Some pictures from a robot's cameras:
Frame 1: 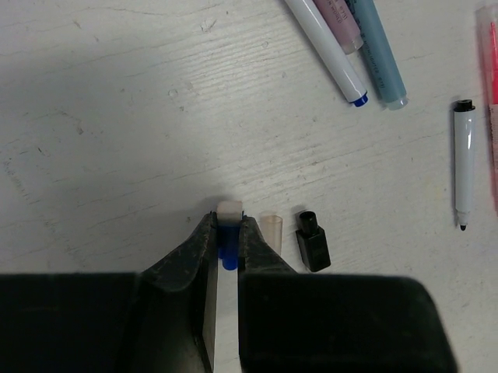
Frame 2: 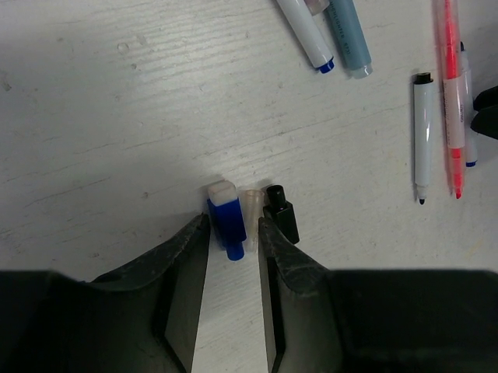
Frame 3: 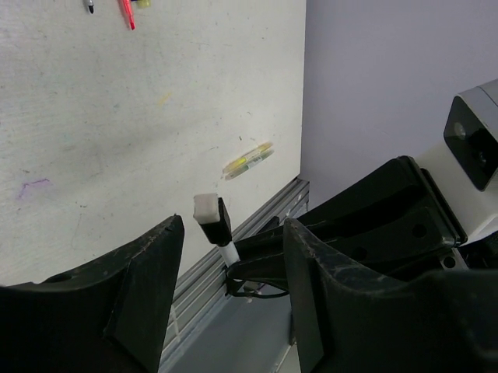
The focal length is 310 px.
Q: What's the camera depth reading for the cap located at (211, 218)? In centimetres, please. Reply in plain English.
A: Somewhere near 13.1 cm.
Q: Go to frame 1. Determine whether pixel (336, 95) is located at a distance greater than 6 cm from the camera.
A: yes
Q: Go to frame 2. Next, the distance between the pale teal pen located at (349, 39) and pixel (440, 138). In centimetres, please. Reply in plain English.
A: The distance is about 11.0 cm.
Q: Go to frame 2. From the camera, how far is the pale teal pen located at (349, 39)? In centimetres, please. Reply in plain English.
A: The camera is 14.5 cm from the pale teal pen located at (349, 39).
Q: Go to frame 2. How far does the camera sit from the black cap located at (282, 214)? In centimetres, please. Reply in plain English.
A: Somewhere near 15.6 cm.
